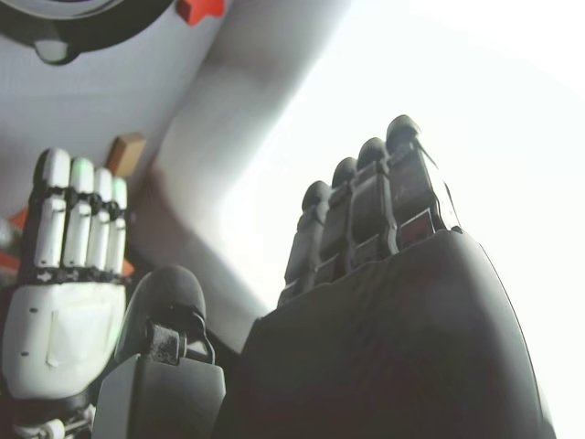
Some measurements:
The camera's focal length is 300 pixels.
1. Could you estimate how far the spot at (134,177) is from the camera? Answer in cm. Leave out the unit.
43.2
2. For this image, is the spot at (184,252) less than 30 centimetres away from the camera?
no
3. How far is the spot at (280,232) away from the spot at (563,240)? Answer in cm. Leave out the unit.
37.3
